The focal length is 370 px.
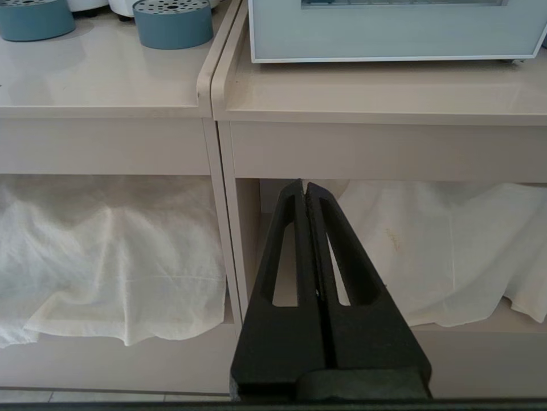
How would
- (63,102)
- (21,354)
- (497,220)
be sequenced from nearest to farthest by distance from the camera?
(63,102), (497,220), (21,354)

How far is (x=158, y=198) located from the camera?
0.734m

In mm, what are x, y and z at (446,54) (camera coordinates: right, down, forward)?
(227, -198, 488)

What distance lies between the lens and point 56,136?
0.460m

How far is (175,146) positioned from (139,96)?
0.235 feet

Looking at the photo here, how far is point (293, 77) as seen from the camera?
48.9 centimetres

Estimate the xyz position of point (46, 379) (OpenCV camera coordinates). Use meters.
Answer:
(-0.607, 0.465, 0.980)

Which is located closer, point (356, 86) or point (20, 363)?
point (356, 86)

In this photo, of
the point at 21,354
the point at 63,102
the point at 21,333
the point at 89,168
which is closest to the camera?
the point at 63,102

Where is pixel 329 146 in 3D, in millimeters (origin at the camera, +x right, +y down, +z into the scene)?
(68, -72, 455)

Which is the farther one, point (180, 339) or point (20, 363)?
point (20, 363)

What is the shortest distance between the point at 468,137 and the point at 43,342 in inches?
36.78

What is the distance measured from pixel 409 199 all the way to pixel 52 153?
552mm

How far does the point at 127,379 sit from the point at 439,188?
0.881 meters

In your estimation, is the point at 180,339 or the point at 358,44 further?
the point at 180,339

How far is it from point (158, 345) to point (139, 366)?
0.132 meters

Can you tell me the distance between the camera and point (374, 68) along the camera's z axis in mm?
510

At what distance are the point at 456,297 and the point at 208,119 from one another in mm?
597

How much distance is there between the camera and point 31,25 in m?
0.586

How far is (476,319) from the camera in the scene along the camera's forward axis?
76.0 centimetres

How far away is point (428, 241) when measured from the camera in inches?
27.18

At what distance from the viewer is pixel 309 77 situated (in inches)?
19.24

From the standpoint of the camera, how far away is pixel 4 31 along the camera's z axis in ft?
1.945
